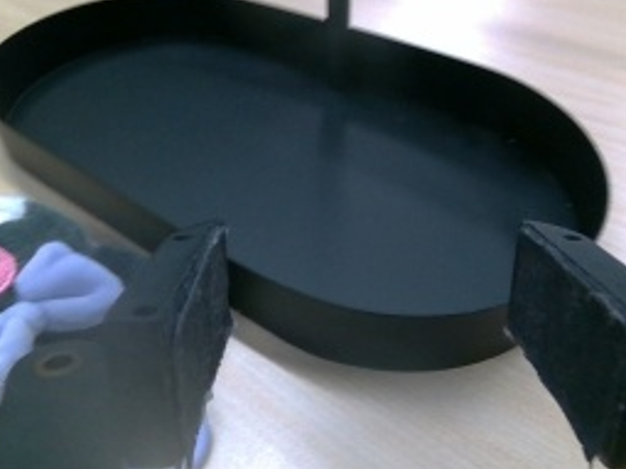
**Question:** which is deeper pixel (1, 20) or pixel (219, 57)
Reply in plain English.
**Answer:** It's pixel (1, 20).

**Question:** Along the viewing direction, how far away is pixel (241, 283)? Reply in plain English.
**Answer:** About 172 mm.

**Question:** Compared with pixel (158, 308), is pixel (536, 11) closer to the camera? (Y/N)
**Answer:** N.

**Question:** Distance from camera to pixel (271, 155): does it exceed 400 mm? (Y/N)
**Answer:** N.

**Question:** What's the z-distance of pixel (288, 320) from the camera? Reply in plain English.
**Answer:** I'd say 168 mm.

